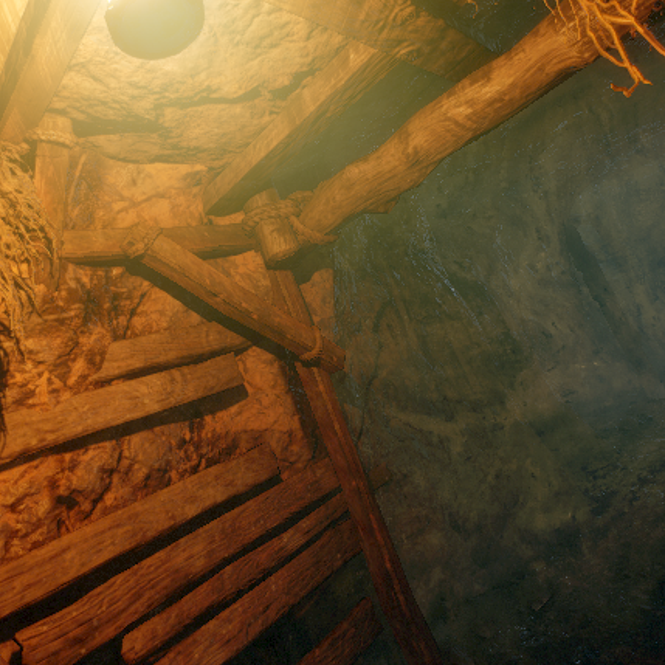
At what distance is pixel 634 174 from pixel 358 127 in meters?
10.8

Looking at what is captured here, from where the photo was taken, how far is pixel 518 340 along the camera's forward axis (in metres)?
8.14

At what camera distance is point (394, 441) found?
5.62 meters

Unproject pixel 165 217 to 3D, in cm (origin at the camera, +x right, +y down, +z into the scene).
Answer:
(-124, -85, 349)

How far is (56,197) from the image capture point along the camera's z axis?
2460 mm

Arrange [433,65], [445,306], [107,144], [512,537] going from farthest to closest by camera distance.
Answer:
[445,306] > [512,537] > [107,144] > [433,65]

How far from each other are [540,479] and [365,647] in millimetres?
3523

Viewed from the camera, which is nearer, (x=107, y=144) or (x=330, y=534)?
(x=107, y=144)

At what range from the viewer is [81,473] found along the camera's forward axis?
2928mm

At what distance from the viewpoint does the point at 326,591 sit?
444 cm

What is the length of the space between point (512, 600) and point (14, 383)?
5.05 metres

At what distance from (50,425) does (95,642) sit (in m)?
1.12

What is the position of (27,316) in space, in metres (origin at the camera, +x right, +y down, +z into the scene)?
(-1.70, -0.09, 2.61)

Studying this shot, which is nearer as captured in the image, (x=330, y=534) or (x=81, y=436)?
(x=81, y=436)

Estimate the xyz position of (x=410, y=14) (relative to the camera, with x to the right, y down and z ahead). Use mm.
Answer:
(360, -1500, 2239)

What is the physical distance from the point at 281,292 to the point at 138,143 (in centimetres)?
159

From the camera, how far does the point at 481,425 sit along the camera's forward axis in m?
6.55

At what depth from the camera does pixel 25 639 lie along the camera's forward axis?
2.37 metres

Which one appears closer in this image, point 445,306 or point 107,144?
point 107,144

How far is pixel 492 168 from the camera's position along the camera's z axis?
6.77 metres

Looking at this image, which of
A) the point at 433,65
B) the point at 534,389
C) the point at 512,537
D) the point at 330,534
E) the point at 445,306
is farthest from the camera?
the point at 534,389

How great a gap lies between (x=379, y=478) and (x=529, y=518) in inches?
105

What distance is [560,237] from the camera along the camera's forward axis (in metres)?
10.8
